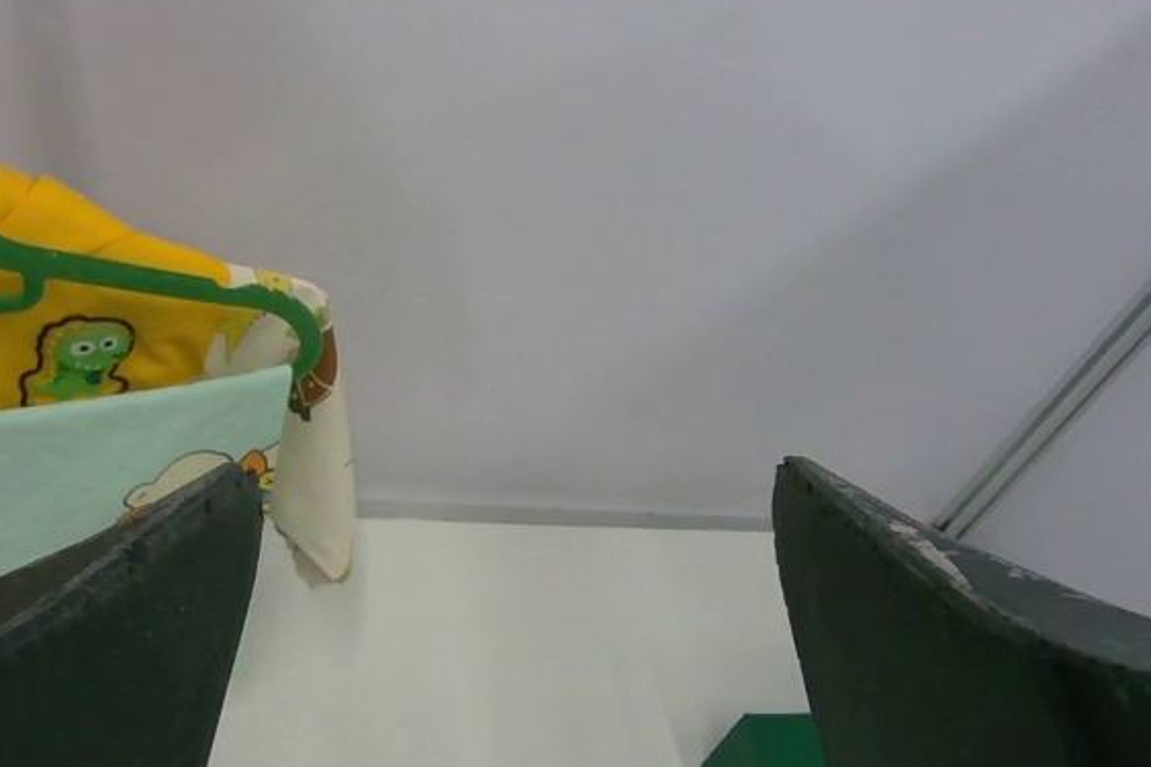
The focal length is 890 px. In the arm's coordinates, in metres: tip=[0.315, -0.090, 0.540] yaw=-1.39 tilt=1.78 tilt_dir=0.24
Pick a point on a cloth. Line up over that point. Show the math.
Cloth: at (105, 342)
Spot straight below the gripper: below the image
Gap right in the image ≈ -0.145 m
Gap up in the image ≈ 0.222 m
Image right, in the arm's axes = (cos(yaw), sin(yaw)) = (cos(-1.39), sin(-1.39)) = (0.180, -0.984)
Image up, in the arm's axes = (-sin(yaw), cos(yaw)) = (0.984, 0.180)
Move = gap right × image right + gap up × image up = -0.145 × (0.180, -0.984) + 0.222 × (0.984, 0.180) = (0.192, 0.183) m
New position = tip + move = (0.315, -0.090) + (0.192, 0.183) = (0.507, 0.093) m
Distance to move = √(0.192² + 0.183²) = 0.265 m
Lined up before the move (within 0.02 m)? 0.265 ≥ 0.02, so no
